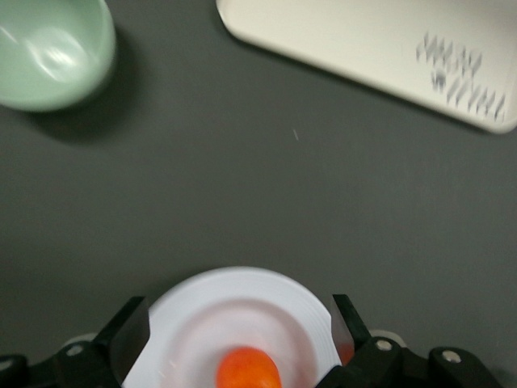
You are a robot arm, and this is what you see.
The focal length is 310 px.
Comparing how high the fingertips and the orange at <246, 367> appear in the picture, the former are higher.
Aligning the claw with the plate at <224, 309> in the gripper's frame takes 27 mm to the left and 68 mm down.
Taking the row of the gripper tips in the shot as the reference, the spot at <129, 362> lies below it.
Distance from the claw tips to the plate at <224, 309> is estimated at 172 mm.
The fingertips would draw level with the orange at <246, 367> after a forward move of 133 mm.
